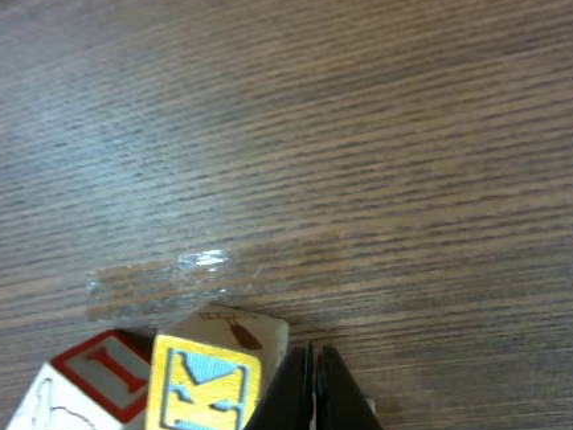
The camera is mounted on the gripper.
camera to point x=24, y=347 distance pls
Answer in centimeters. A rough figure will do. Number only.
16
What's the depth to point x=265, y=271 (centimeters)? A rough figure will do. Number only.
14
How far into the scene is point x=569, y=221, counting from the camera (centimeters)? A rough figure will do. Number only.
12
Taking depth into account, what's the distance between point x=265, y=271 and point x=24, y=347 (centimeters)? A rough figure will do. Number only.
10
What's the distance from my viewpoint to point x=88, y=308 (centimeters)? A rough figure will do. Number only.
16
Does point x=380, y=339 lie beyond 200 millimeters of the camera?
no
